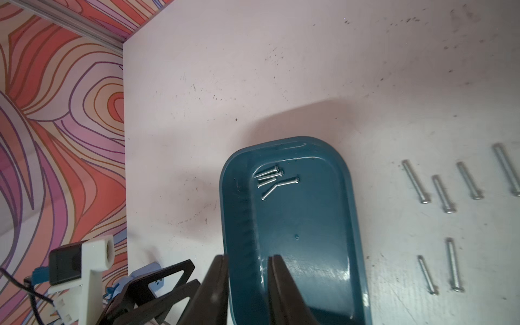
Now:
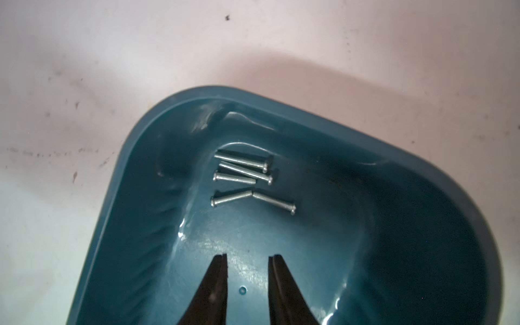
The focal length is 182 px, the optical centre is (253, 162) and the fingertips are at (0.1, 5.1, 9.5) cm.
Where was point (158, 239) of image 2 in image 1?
[246, 226]
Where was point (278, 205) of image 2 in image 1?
[290, 183]
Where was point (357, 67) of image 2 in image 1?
[293, 103]
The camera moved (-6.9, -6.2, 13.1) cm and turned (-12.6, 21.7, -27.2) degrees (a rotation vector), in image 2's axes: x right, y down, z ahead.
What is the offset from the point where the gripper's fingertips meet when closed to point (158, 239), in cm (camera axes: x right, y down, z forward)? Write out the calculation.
Match in image 1: (246, 226)
Lens distortion: small
With the camera's turn undone = (246, 226) rotated by (12.6, -21.7, 27.2) degrees = (155, 162)
Parallax in y = 162 − 239 = -77 px
Pixels from centre = 162 − 162 = 0 px
Depth = (focal length × move down − pixels from centre × move ahead) / parallax = (182 × (-6.2) − 0 × 13.1) / (-77) = (-1128.4 − 0) / (-77) = -1128.4 / (-77) = 14.7 cm
Right of the camera ≈ -7.7 cm
Down from the camera ≈ 5.8 cm
Offset = (right, down, depth) − fingertips = (-7.7, 5.8, 14.7) − (0.1, 5.1, 9.5) = (-7.8, 0.7, 5.2) cm
Between the fingers? no
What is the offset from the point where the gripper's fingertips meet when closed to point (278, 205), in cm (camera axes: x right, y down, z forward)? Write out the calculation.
Match in image 1: (290, 183)
Lens distortion: small
With the camera's turn undone = (290, 183) rotated by (12.6, -21.7, 27.2) degrees = (218, 142)
Parallax in y = 142 − 205 = -63 px
Pixels from centre = 142 − 162 = -20 px
Depth = (focal length × move down − pixels from centre × move ahead) / parallax = (182 × (-6.2) − (-20) × 13.1) / (-63) = (-1128.4 − (-262)) / (-63) = -866.4 / (-63) = 13.8 cm
Right of the camera ≈ 1.9 cm
Down from the camera ≈ 3.1 cm
Offset = (right, down, depth) − fingertips = (1.9, 3.1, 13.8) − (0.1, 5.1, 9.5) = (1.8, -2.0, 4.3) cm
Between the fingers? no
